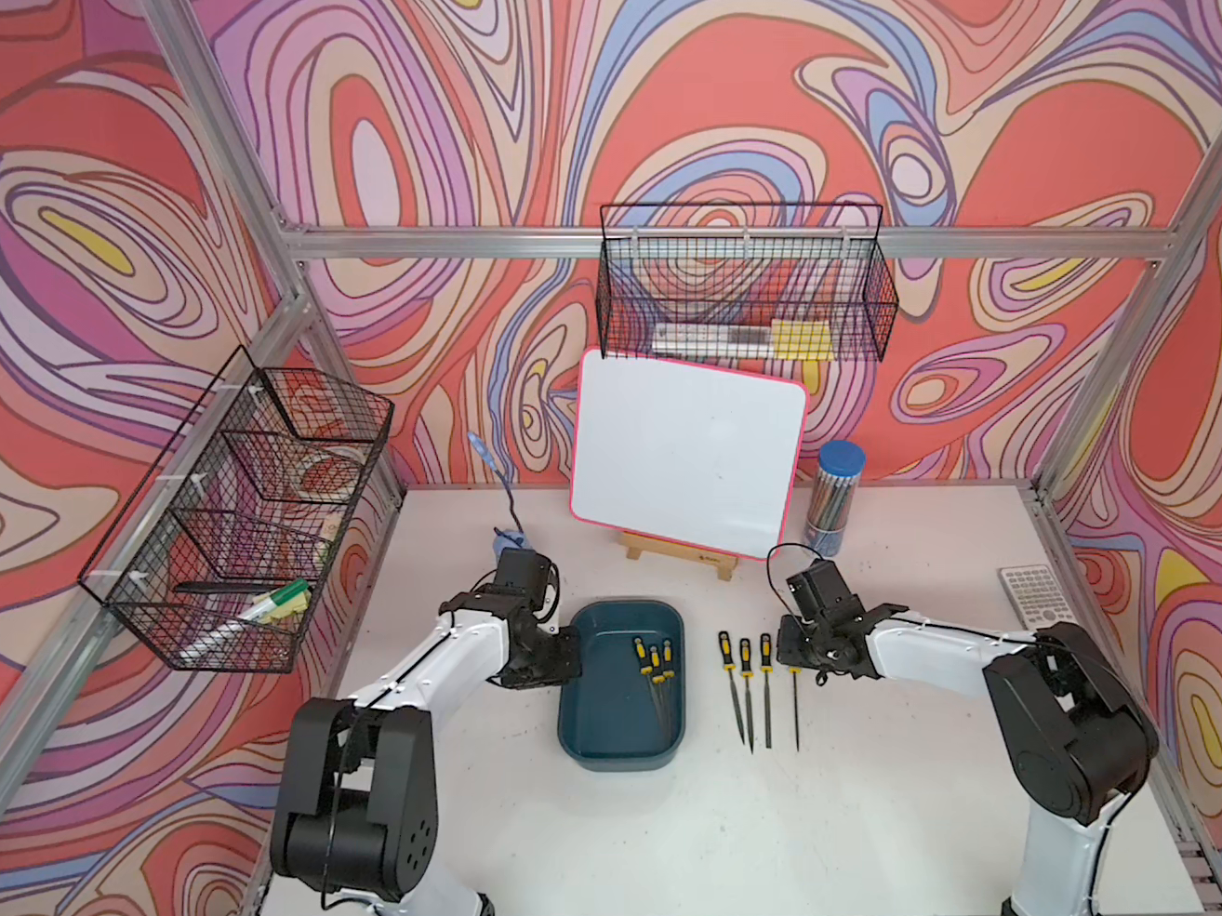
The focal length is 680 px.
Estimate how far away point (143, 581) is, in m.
0.65
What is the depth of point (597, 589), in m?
1.10
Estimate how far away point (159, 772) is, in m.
0.72
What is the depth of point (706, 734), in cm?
93.2
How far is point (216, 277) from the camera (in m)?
0.81
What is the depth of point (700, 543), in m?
1.08
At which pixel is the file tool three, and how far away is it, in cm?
(764, 640), 101.2 cm
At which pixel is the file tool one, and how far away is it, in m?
(730, 666), 0.990 m
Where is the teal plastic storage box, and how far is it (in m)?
(612, 717), 0.922 m
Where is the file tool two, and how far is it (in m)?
(746, 653), 0.999 m
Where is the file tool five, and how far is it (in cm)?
(666, 646), 100.1 cm
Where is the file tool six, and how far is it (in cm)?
(646, 670), 98.4 cm
